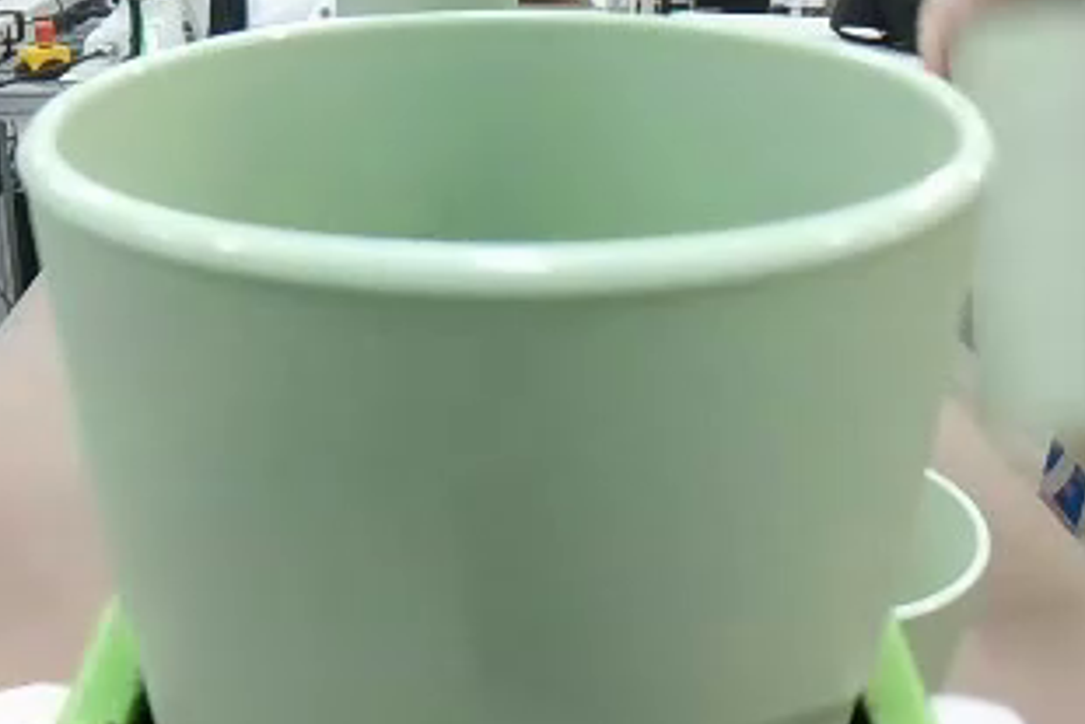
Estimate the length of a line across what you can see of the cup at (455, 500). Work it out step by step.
True size: about 6.2 cm
Edges: (99, 500), (915, 500)
Size in the image = 915 - 99 = 816 px
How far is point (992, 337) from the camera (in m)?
0.42
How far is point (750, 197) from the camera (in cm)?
12.6
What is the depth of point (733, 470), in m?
0.08
